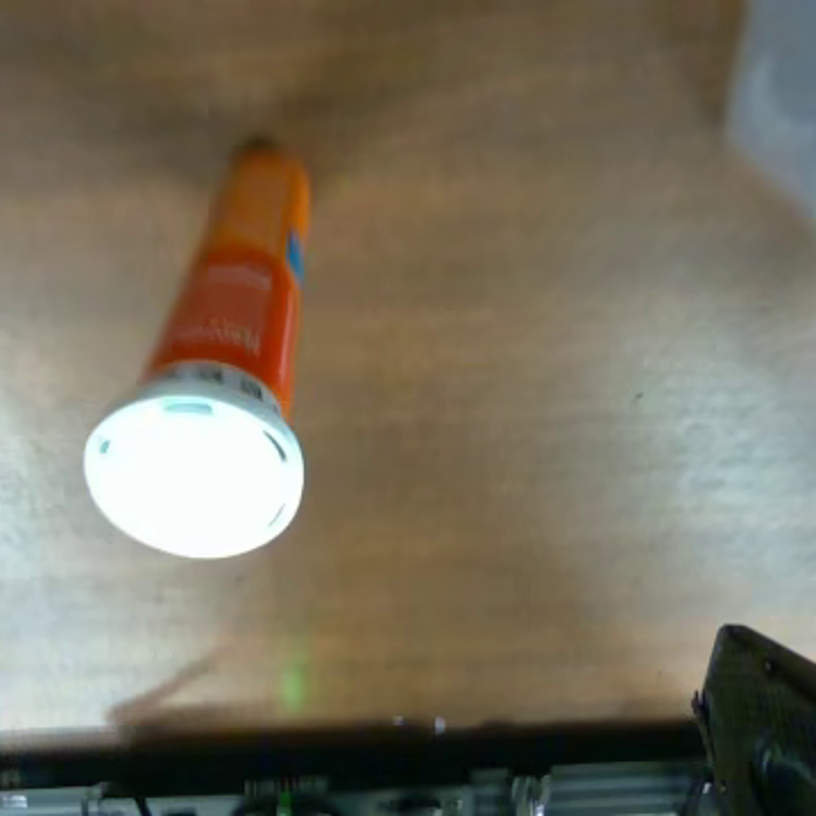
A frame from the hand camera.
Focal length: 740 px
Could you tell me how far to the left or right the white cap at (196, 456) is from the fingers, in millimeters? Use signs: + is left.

+25

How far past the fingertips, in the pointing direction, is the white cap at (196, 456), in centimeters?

3.5

